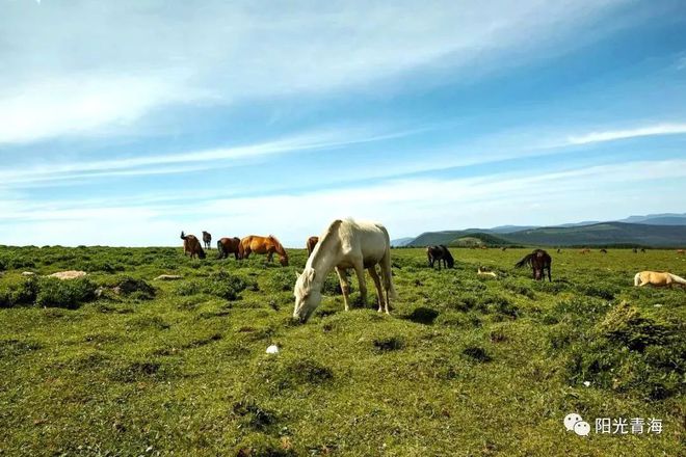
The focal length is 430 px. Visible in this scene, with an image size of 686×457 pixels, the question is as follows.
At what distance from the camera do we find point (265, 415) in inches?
283

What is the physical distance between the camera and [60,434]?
6812mm

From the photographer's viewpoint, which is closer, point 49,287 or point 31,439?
point 31,439

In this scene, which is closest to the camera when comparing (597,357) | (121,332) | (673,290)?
(597,357)

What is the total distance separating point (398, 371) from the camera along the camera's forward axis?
929cm

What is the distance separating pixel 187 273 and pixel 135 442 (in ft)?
63.3

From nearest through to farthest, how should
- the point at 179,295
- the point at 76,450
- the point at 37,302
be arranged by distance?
the point at 76,450
the point at 37,302
the point at 179,295

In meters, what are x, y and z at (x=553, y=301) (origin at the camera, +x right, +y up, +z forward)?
(9.66, -3.36, 19.53)

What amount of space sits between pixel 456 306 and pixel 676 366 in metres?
7.65

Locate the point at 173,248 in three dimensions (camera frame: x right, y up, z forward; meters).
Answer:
(-20.12, -2.40, 50.38)

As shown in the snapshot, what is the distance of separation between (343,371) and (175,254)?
32807 mm

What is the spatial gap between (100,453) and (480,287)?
18.1m

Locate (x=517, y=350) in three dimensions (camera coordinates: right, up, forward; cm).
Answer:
(435, -305, 1062)

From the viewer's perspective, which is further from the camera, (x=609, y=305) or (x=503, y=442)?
(x=609, y=305)

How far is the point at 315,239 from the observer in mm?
35594

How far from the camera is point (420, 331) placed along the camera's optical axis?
1172 cm

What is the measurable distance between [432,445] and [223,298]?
13058 mm

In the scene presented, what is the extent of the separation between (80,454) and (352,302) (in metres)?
11.1

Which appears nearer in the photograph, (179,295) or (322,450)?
(322,450)

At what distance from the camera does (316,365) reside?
9.19 m

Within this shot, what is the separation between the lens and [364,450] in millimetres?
6484

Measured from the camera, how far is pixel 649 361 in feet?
27.8

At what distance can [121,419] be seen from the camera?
24.2ft
